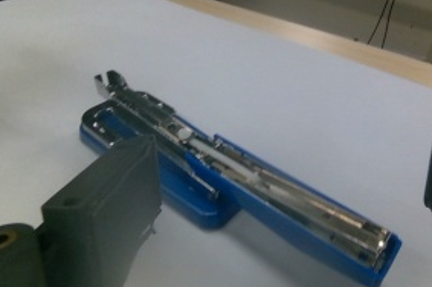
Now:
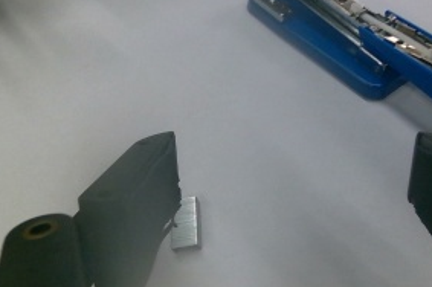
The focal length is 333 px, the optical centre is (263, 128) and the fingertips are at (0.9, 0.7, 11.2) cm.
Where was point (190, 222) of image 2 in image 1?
out of view
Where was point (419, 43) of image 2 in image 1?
[244, 167]
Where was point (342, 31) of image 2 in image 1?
[173, 158]
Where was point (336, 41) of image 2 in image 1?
[170, 170]
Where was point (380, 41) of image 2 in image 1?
[207, 168]
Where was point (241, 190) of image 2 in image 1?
out of view
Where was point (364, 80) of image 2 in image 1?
[198, 209]
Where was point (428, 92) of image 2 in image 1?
[259, 218]
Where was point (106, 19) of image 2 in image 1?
out of view
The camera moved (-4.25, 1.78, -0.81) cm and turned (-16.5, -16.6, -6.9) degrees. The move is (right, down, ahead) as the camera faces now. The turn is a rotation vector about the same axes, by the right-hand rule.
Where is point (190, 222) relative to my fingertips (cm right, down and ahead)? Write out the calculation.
Match in image 1: out of view, so can't triangulate
Depth ≈ 15.6 cm
Right of the camera = (x − centre x) × depth ÷ focal length = (190 − 263) × 15.6 ÷ 333 = -3.4 cm
Down from the camera = (y − centre y) × depth ÷ focal length = (222 − 128) × 15.6 ÷ 333 = 4.4 cm
From the fingertips = (right, down, depth) − fingertips = (-3.4, 4.4, 15.6) − (0.9, 0.7, 11.2) = (-4.3, 3.7, 4.4) cm
Between the fingers? no
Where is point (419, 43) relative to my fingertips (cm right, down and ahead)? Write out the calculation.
Match in image 1: (244, 167)
Lens distortion: small
Corrected for the turn = (244, 167) rotated by (16.5, 16.6, 6.9) degrees = (344, 73)
Disparity in x = 344 − 419 = -75 px
Pixels from centre = 344 − 263 = 81 px
Depth = (focal length × move right − pixels from centre × move ahead) ÷ disparity = (333 × (-4.25) − 81 × (-0.81)) ÷ (-75) = (-1415.25 − (-65.61)) ÷ (-75) = -1349.64 ÷ (-75) = 18.0 cm
Right of the camera = (x − centre x) × depth ÷ focal length = (419 − 263) × 18.0 ÷ 333 = 8.4 cm
Down from the camera = (y − centre y) × depth ÷ focal length = (43 − 128) × 18.0 ÷ 333 = -4.6 cm
From the fingertips = (right, down, depth) − fingertips = (8.4, -4.6, 18.0) − (0.9, 0.7, 11.2) = (7.5, -5.3, 6.8) cm
Between the fingers? no
